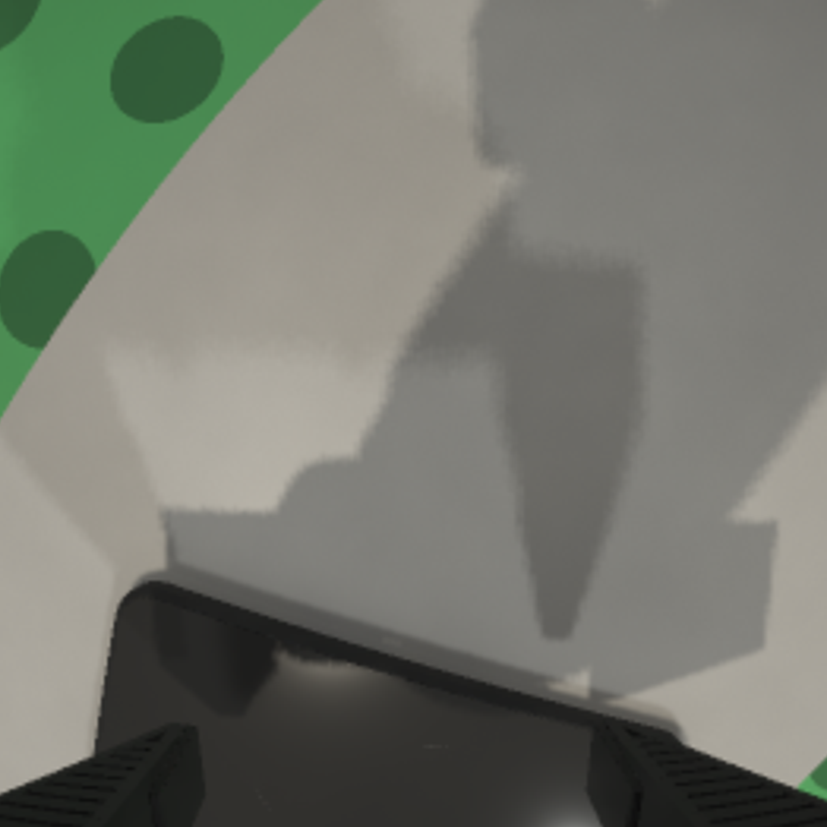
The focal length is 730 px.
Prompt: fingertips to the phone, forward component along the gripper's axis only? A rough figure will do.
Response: ~0.02 metres

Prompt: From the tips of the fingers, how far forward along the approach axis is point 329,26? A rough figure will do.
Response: ~0.03 metres

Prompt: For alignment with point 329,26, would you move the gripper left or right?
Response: left

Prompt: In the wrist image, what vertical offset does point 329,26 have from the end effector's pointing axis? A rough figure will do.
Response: up: 0.16 metres

